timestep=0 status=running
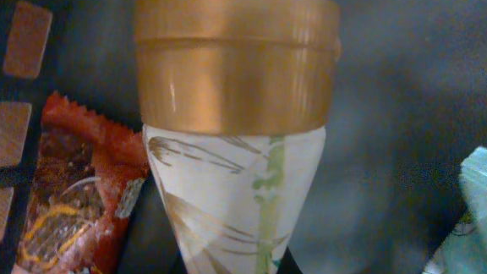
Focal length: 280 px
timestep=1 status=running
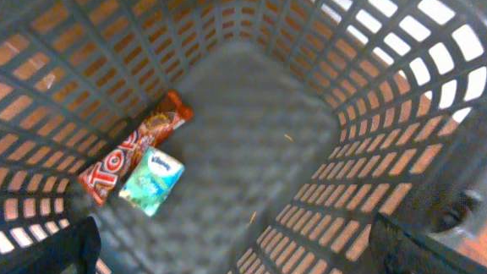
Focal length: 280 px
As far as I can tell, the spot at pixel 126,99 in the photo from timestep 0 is 11.4 centimetres from the camera.
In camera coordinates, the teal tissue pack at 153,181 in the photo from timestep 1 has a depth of 34.5 centimetres.
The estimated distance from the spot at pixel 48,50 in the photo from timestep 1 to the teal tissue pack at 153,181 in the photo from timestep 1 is 18.7 centimetres.
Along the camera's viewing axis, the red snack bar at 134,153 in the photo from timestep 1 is 36.5 centimetres out.
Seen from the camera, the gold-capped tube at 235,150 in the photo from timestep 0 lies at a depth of 7.9 centimetres.
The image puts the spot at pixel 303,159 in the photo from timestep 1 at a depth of 38.9 centimetres.
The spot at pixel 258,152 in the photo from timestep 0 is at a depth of 8.1 centimetres.
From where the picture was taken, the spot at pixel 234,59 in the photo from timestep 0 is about 7.5 centimetres away.
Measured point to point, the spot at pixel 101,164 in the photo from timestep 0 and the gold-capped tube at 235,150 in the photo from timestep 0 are 6.7 centimetres apart.
